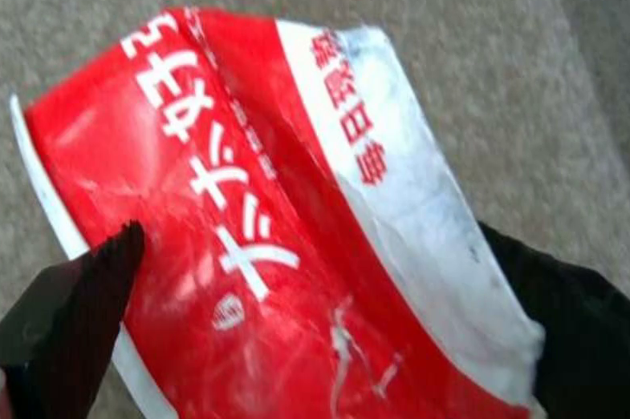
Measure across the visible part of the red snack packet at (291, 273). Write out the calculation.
Actual size ~ 10.5 cm
Edges: (116, 364), (457, 188)
Size in pixels = sqrt((457 - 116)**2 + (364 - 188)**2) = 384 px
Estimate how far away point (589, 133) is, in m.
0.199
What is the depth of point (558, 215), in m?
0.182
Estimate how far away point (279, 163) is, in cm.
12.1
